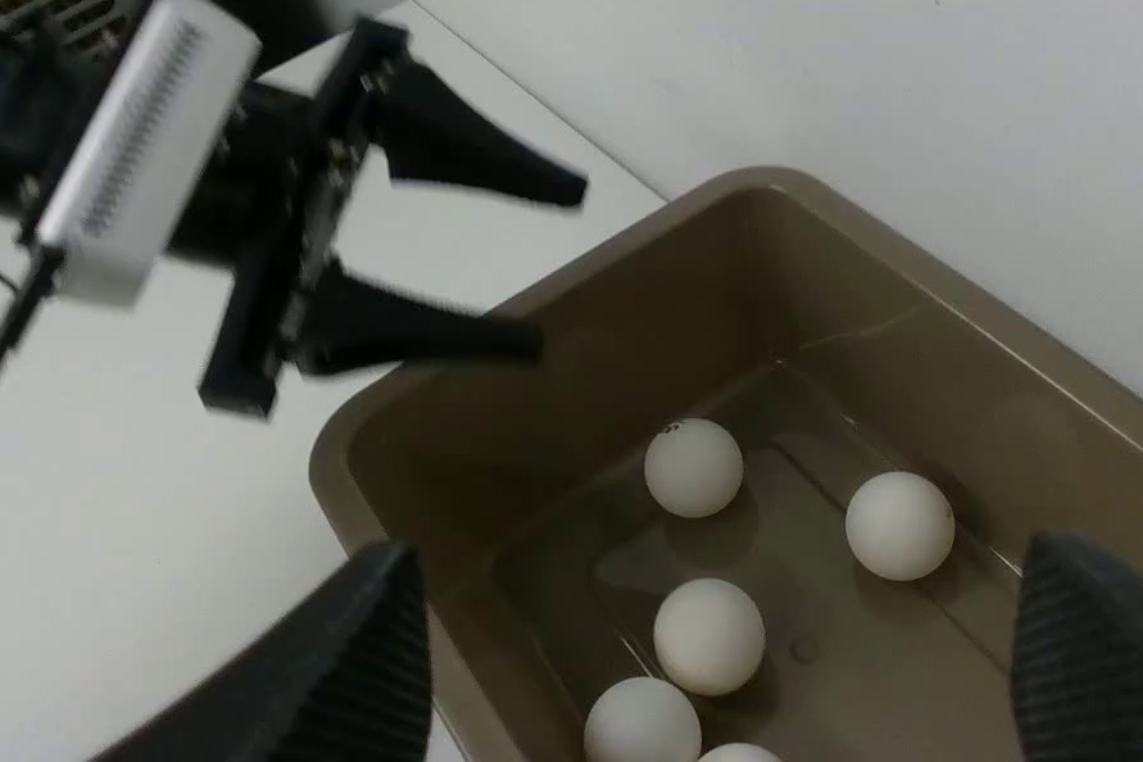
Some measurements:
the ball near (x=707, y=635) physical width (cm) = 4.1
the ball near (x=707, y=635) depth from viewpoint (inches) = 16.2
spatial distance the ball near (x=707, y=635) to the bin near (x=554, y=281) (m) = 0.148
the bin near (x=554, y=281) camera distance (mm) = 458
